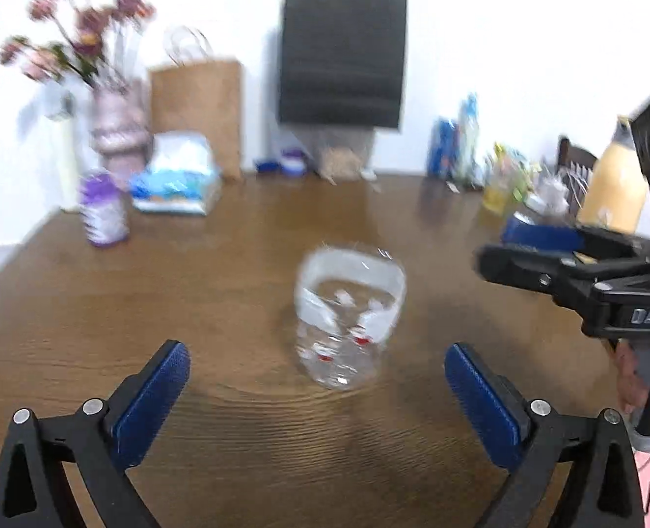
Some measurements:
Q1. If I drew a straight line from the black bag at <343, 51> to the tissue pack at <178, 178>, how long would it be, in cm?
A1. 38.4 cm

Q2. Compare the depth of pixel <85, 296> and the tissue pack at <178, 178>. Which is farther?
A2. The tissue pack at <178, 178>

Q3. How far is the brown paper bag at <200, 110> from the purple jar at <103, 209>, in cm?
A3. 32.0 cm

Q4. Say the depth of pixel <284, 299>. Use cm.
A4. 30.5 cm

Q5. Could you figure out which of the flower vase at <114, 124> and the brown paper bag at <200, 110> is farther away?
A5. The brown paper bag

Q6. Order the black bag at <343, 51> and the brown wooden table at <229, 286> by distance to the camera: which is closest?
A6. The brown wooden table

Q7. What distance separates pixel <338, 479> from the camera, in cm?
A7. 15.8 cm

